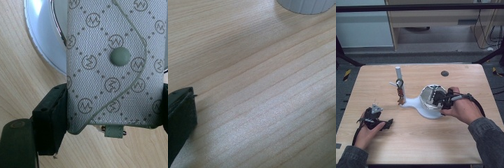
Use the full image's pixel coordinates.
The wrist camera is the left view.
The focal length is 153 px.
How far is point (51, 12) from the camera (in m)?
0.116
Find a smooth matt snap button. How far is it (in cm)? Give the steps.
Location: (120, 56)
Edges: (110, 56), (130, 56)
Size in pixels = 130 - 110 = 20 px
Actual size ≈ 1.1 cm
Distance from the camera = focal length × actual size / size in pixels = 153 × 1.1 / 20 = 8.4 cm
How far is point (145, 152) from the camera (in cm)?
28.6
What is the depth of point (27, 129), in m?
0.062
